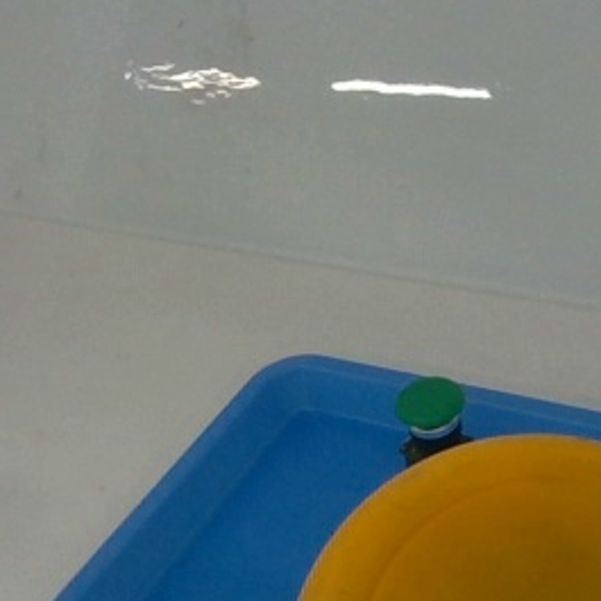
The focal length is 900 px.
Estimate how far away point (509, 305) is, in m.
0.67
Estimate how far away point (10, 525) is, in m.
0.59
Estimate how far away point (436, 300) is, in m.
0.69
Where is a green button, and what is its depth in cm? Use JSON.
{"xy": [432, 404], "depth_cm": 48.1}
